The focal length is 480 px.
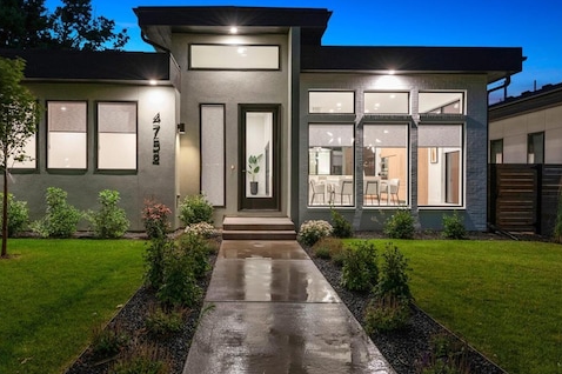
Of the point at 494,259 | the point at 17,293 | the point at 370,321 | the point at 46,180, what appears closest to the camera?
the point at 370,321

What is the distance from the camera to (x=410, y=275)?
22.6 feet

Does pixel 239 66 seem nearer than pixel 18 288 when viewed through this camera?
No

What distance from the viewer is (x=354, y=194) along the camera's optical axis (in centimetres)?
1206

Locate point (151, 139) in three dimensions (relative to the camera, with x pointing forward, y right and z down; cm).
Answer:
(1106, -302, -110)

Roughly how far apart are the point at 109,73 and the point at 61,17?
2199 centimetres

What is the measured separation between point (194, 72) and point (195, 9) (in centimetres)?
145

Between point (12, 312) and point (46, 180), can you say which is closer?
point (12, 312)

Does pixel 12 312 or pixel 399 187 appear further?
pixel 399 187

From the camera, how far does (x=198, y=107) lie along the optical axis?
11973mm

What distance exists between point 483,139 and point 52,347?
11.2m

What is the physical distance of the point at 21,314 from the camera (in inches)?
181

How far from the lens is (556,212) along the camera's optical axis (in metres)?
12.0

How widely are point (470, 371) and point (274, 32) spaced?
403 inches

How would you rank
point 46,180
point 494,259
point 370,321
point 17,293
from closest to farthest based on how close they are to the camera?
point 370,321, point 17,293, point 494,259, point 46,180

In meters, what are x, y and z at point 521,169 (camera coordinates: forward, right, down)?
(12.13, 5.88, -0.40)

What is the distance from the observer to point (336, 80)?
473 inches

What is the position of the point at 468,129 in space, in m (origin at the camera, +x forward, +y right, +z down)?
(12.19, 4.61, -1.40)

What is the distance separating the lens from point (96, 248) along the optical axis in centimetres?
877

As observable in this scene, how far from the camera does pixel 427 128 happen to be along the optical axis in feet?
40.0

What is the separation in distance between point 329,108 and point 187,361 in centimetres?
930

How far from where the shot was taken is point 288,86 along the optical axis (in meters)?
12.0

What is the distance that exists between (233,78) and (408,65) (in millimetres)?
4255
